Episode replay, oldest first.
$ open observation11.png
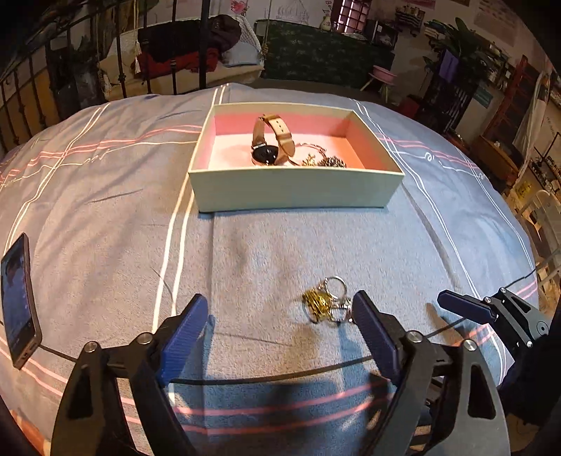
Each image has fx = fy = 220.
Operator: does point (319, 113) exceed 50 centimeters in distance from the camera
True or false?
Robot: false
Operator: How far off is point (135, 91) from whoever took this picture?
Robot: It's 84.3 centimeters away.
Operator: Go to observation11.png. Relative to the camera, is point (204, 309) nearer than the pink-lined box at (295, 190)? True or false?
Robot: true
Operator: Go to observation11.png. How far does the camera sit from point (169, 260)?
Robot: 15.8 centimeters.
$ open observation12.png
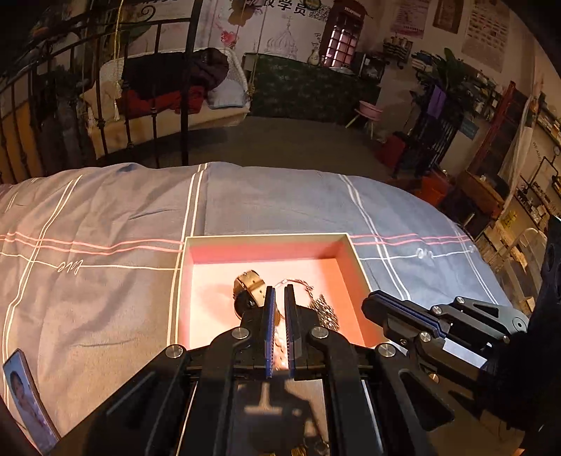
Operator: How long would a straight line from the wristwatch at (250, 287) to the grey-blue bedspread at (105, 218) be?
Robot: Straight line: 28.9 centimeters.
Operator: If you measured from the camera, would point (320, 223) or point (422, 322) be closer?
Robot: Point (422, 322) is closer to the camera.
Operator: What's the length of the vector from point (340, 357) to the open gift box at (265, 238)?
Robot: ~19.3 centimeters
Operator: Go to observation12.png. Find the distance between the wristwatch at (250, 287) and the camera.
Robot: Close to 18.8 centimeters.
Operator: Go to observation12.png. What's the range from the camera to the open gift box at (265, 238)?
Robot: It's 24.9 centimeters away.
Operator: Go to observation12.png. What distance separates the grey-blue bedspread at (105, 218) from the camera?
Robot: 27.1 centimeters.
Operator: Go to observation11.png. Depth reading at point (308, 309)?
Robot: The camera is 14.4 centimeters from point (308, 309).
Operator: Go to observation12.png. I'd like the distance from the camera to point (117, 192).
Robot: Looks like 31.0 centimeters.
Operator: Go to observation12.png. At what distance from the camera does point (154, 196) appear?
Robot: 32.0 centimeters from the camera.
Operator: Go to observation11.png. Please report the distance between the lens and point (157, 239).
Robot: 16.7 centimeters.
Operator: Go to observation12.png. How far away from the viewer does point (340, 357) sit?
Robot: It's about 6.4 centimeters away.
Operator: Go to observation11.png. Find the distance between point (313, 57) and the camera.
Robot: Its depth is about 180.9 centimeters.
